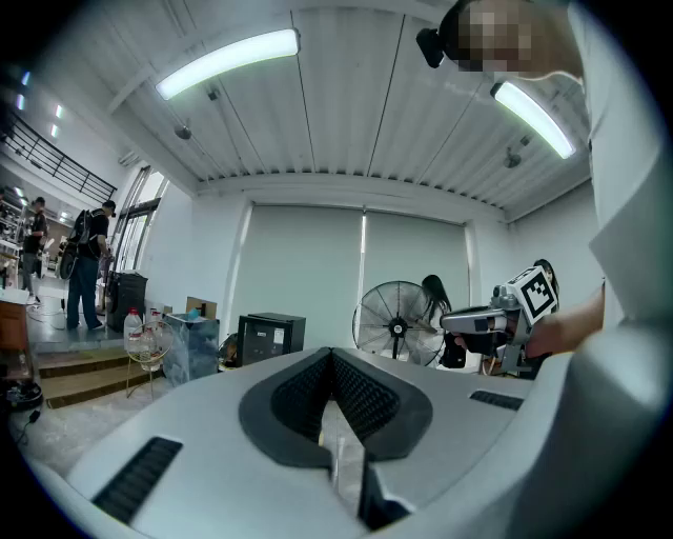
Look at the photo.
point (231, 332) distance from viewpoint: 6.2 feet
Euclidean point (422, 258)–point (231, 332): 9.4 feet
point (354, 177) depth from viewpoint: 6.6 feet
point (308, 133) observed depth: 4.6 feet
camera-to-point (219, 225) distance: 6.6 feet
